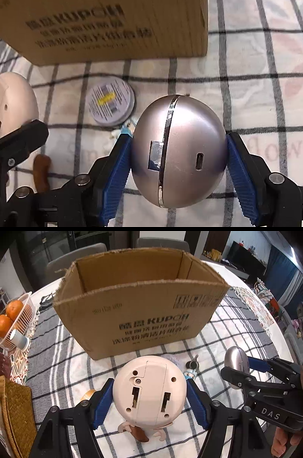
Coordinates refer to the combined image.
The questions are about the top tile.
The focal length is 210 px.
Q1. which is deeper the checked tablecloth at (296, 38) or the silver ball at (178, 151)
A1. The checked tablecloth

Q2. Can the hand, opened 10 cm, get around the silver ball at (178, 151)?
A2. Yes

